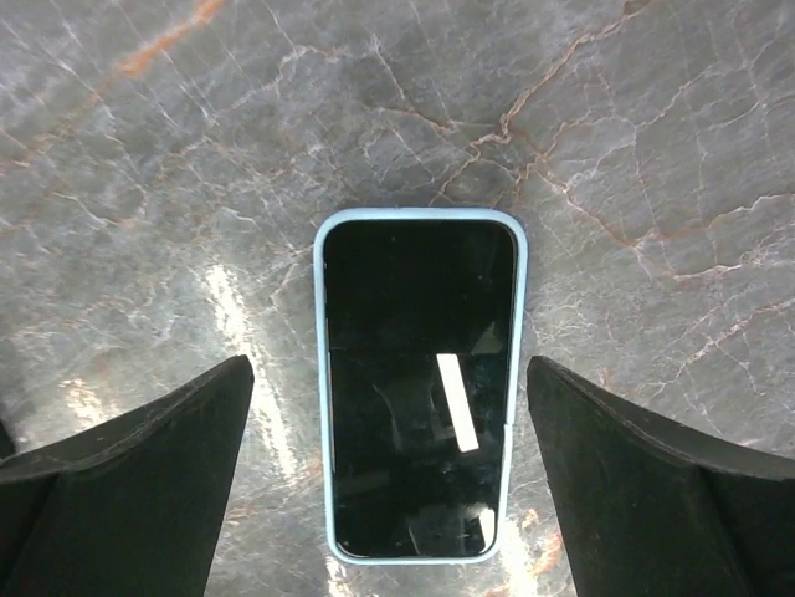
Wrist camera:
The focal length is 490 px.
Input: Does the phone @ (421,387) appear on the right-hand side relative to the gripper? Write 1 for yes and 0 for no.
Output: 1
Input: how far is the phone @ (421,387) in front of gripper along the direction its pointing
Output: about 14 mm
